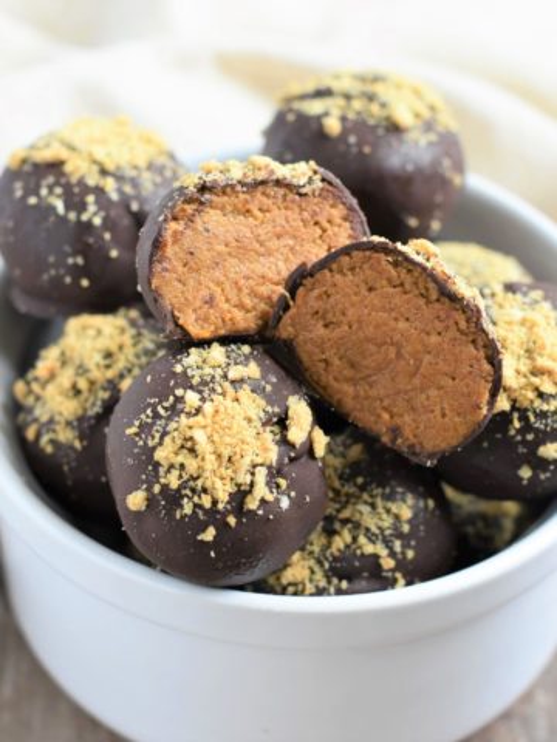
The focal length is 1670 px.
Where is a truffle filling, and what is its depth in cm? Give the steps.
Position in the image: (392, 351)
Endpoints: (310, 277), (477, 427)
Size in pixels = sqrt((477 - 310)^2 + (427 - 277)^2) = 224 px
Real size ≈ 3.0 cm
Depth = focal length * real size / size in pixels = 1670 * 3.0 / 224 = 22.4 cm
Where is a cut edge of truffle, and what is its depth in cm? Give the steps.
Position in the image: (222, 241)
Endpoints: (144, 296), (348, 194)
Size in pixels = sqrt((348 - 144)^2 + (296 - 194)^2) = 228 px
Real size ≈ 3.1 cm
Depth = focal length * real size / size in pixels = 1670 * 3.1 / 228 = 22.7 cm
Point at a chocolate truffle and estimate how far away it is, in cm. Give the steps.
Position in the image: (215, 464)
Endpoints: (200, 347), (234, 585)
Size in pixels = sqrt((234 - 200)^2 + (585 - 347)^2) = 240 px
Real size ≈ 3.2 cm
Depth = focal length * real size / size in pixels = 1670 * 3.2 / 240 = 22.3 cm
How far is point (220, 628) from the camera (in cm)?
22.5
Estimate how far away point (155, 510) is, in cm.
21.7
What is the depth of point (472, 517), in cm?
25.7
